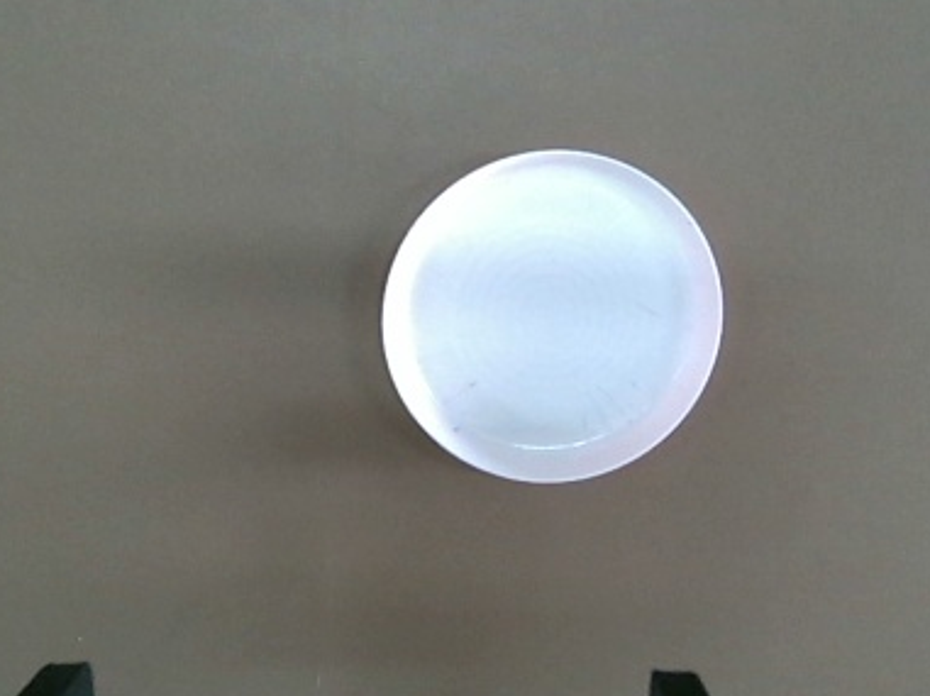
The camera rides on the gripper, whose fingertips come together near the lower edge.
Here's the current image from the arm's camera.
The alignment correction needed for the white plate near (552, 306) in the gripper's frame is 0.075 m to the right and 0.040 m up.
The fingertips would draw even with the white plate after a forward move of 0.369 m.
